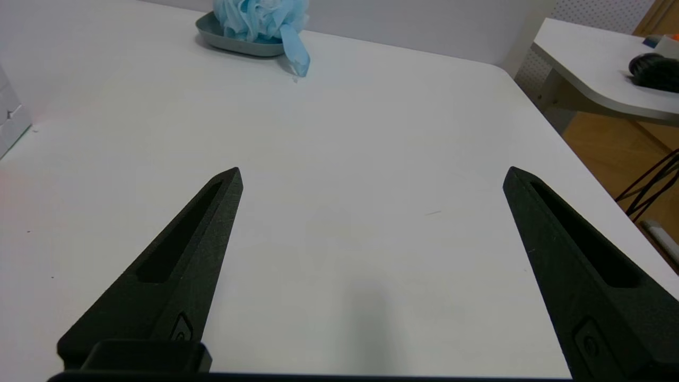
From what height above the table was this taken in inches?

7.5 inches.

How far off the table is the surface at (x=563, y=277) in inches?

5.1 inches.

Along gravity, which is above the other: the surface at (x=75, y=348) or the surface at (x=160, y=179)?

The surface at (x=75, y=348).

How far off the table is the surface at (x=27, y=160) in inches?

0.0 inches.

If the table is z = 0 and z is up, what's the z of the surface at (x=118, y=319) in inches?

4.9 inches.

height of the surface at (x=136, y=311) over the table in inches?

4.9 inches.

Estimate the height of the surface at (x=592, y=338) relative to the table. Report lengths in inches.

5.1 inches.

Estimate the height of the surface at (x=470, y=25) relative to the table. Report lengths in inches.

2.2 inches.

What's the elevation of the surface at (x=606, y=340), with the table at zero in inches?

5.2 inches.

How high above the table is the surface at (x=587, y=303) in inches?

5.2 inches.

